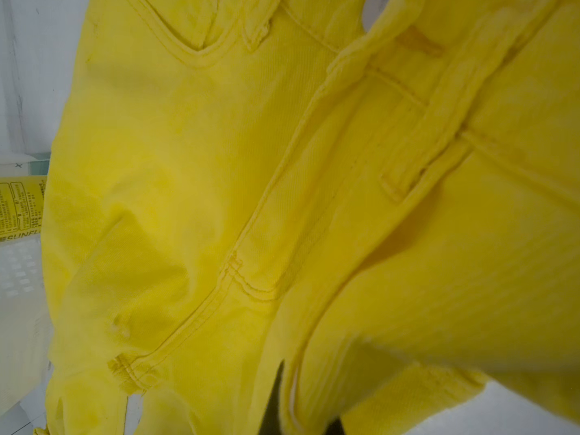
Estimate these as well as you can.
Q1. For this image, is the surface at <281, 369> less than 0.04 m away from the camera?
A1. no

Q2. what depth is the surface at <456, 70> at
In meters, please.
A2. I'd say 0.081 m.

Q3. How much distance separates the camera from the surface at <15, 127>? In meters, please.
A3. It's about 0.333 m away.

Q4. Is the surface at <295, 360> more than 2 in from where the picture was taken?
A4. yes

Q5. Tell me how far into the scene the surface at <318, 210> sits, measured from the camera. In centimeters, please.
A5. Close to 12.4 cm.

